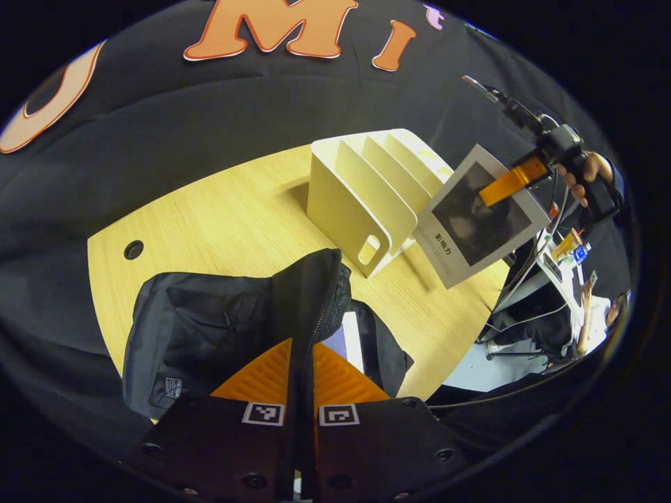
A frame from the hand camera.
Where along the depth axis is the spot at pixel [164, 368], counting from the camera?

Approximately 7.7 inches.

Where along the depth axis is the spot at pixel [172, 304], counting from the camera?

Approximately 10.2 inches.

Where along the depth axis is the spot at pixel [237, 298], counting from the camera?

Approximately 12.3 inches.

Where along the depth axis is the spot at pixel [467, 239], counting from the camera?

Approximately 13.1 inches.

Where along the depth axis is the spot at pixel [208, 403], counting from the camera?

Approximately 2.1 inches.

